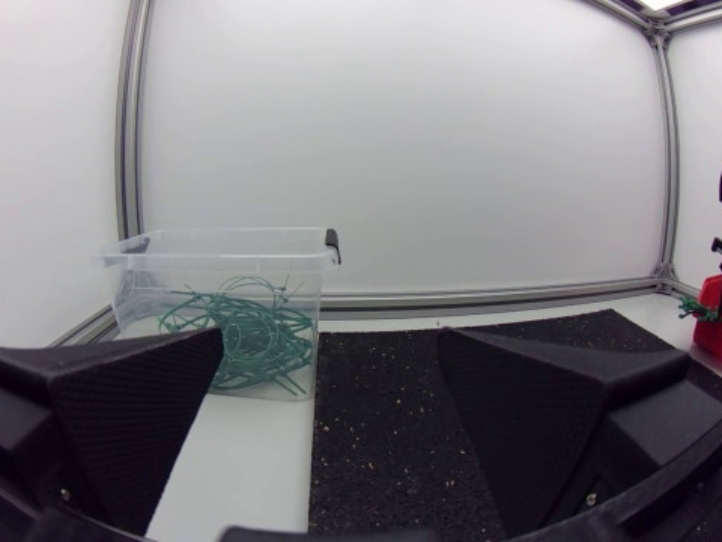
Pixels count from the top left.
I'd like to know which is nearer the camera: pixel (193, 503) or pixel (211, 95).
Answer: The nearer one is pixel (193, 503).
I'd like to know which is nearer the camera: pixel (381, 333) or pixel (587, 240).
Answer: The nearer one is pixel (381, 333).
I'd like to know which is nearer the camera: pixel (417, 167) or pixel (48, 166).
Answer: The nearer one is pixel (48, 166).
Pixel (417, 167) is how far from pixel (211, 95)? [centimeters]
Answer: 40.5 cm
